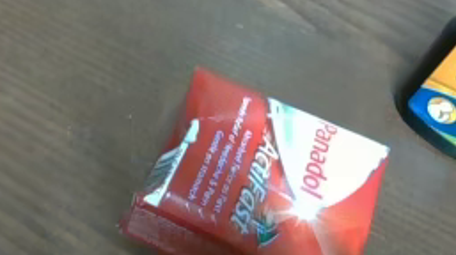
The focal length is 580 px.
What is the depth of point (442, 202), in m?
0.256
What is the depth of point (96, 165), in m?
0.241
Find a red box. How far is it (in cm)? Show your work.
Location: (254, 200)
Edge pixels: (165, 149), (364, 243)
Apparent size = sqrt((364 - 165)^2 + (243 - 149)^2) = 220 px
Physical size: about 7.8 cm
Distance = focal length * physical size / apparent size = 580 * 7.8 / 220 = 20.6 cm
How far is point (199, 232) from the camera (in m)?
0.198
